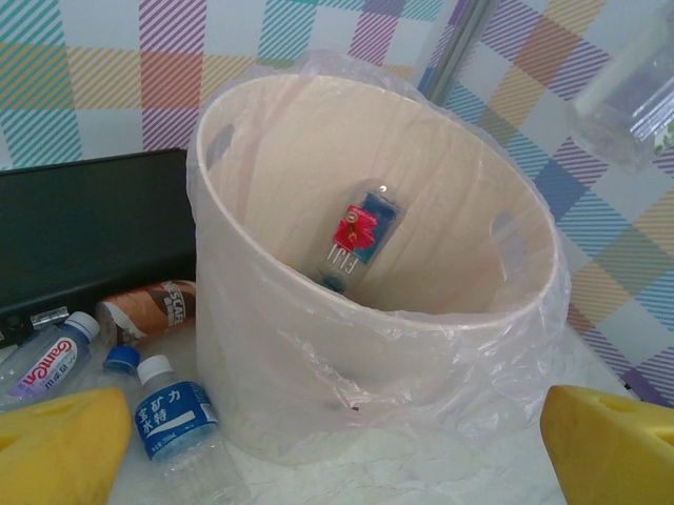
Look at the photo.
<question>What depth does the camera see the point at <193, 137> at?</question>
<answer>Approx. 254 mm</answer>
<question>Find the depth of the point at <495, 298>.</question>
<answer>Approx. 317 mm</answer>
<question>Checking: how far is the point at <87, 477> from the point at <495, 298>?</question>
<answer>Approx. 295 mm</answer>
<question>What's the z-distance of the point at <87, 477> from the camera?</question>
<answer>Approx. 79 mm</answer>
<question>What distance is the point at <617, 411> from the camera at?</question>
<answer>Approx. 75 mm</answer>
<question>The point at <448, 447> or the point at <179, 404>, farther from camera?</question>
<answer>The point at <448, 447></answer>
